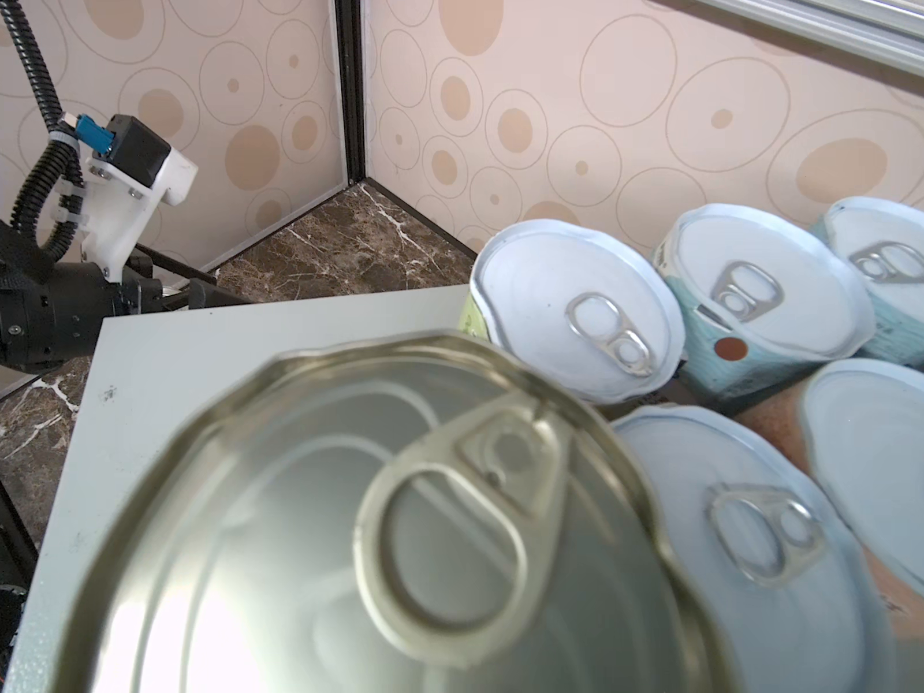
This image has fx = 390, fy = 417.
<question>Which way is the pale-lidded can @ [774, 301] from the fingertips, left or right, and how far?</question>
<answer>Right 0.140m.</answer>
<question>by how far is the pale-lidded can @ [774, 301] above or below the gripper axis in the wrist cam image</question>
<answer>Up 0.035m.</answer>
<question>How far must I push the gripper forward so the fingertips line up with the pale-lidded can @ [774, 301]?</question>
<answer>Approx. 0.074m.</answer>
